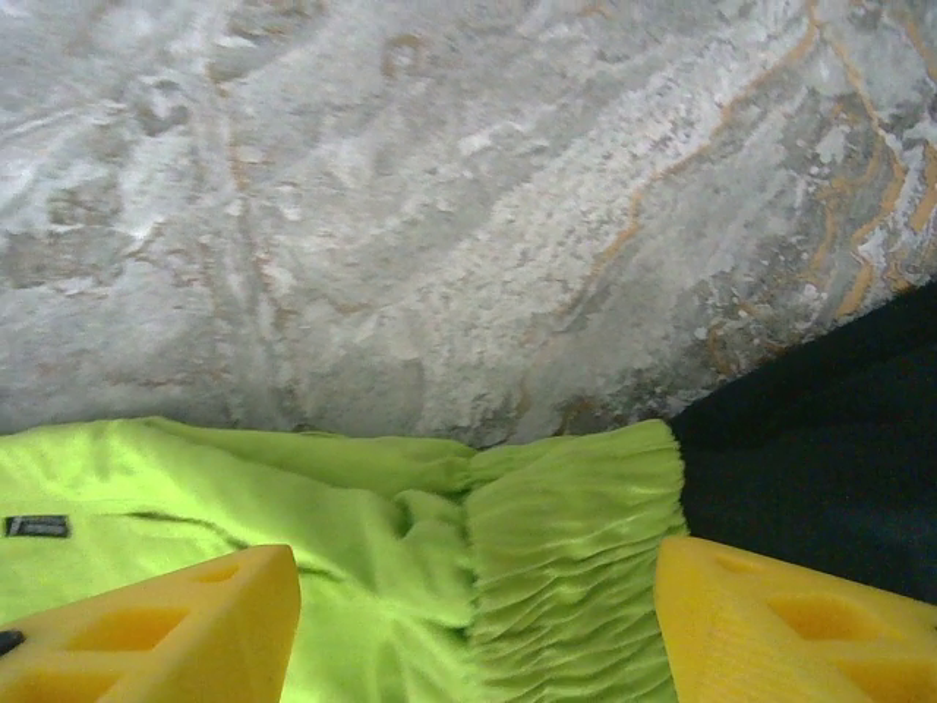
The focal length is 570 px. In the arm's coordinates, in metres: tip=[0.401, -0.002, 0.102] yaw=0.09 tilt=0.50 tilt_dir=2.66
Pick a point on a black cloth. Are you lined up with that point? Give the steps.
Black cloth: pixel (811, 453)
Spot straight below the gripper: (585, 434)
Offset right in the picture ≈ 0.055 m
Offset up in the picture ≈ 0.001 m
Picture right, in the arm's axes = (cos(yaw), sin(yaw)) = (cos(0.09), sin(0.09)) = (0.996, 0.090)
Picture up, in the arm's axes = (-sin(yaw), cos(yaw)) = (-0.090, 0.996)
Move = offset right × picture right + offset up × picture up = 0.055 × (0.996, 0.090) + 0.001 × (-0.090, 0.996) = (0.055, 0.006) m
Goal = tip + move = (0.401, -0.002) + (0.055, 0.006) = (0.456, 0.004) m
Length of the move = √(0.055² + 0.006²) = 0.055 m
Lined up (within 0.02 m)? 0.055 ≥ 0.02, so no
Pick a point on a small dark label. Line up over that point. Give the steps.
Small dark label: pixel (24, 526)
Spot straight below the gripper: (585, 434)
Offset right in the picture ≈ -0.251 m
Offset up in the picture ≈ -0.068 m
Picture right, in the arm's axes = (cos(yaw), sin(yaw)) = (cos(0.09), sin(0.09)) = (0.996, 0.090)
Picture up, in the arm's axes = (-sin(yaw), cos(yaw)) = (-0.090, 0.996)
Move = offset right × picture right + offset up × picture up = -0.251 × (0.996, 0.090) + (-0.068) × (-0.090, 0.996) = (-0.244, -0.090) m
Goal = tip + move = (0.401, -0.002) + (-0.244, -0.090) = (0.157, -0.092) m
Length of the move = √((-0.244)² + (-0.090)²) = 0.260 m
Lined up already (within 0.02 m)? 0.260 ≥ 0.02, so no
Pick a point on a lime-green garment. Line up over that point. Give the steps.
Lime-green garment: pixel (470, 574)
Spot straight below the gripper: (585, 434)
Offset right in the picture ≈ -0.025 m
Offset up in the picture ≈ -0.035 m
Picture right, in the arm's axes = (cos(yaw), sin(yaw)) = (cos(0.09), sin(0.09)) = (0.996, 0.090)
Picture up, in the arm's axes = (-sin(yaw), cos(yaw)) = (-0.090, 0.996)
Move = offset right × picture right + offset up × picture up = -0.025 × (0.996, 0.090) + (-0.035) × (-0.090, 0.996) = (-0.022, -0.037) m
Goal = tip + move = (0.401, -0.002) + (-0.022, -0.037) = (0.379, -0.039) m
Length of the move = √((-0.022)² + (-0.037)²) = 0.043 m
Lined up already (within 0.02 m)? 0.043 ≥ 0.02, so no
